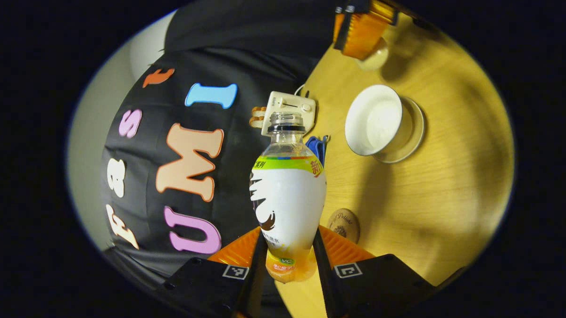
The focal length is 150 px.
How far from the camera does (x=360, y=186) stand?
0.238m

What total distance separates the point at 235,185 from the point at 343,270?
661 mm

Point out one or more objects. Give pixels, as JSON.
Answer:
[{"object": "water bottle", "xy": [287, 199]}]

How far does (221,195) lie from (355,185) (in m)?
0.584

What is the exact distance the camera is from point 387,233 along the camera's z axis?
14.8 centimetres

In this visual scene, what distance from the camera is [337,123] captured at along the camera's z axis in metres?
0.376

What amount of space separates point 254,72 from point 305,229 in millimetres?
941

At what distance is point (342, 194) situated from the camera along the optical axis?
284mm

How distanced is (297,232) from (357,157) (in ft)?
0.746

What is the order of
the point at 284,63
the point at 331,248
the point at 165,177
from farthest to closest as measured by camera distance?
the point at 284,63 > the point at 165,177 > the point at 331,248

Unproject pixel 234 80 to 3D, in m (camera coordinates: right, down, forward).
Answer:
(-0.280, -0.511, 0.724)

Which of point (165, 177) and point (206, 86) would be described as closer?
point (165, 177)

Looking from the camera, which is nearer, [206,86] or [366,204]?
[366,204]

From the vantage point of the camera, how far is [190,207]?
22.90 inches

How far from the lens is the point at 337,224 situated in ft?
0.850

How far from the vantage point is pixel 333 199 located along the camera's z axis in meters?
0.310

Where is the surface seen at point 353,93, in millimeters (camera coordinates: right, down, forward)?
(173, -188, 318)

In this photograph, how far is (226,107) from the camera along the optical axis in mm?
707
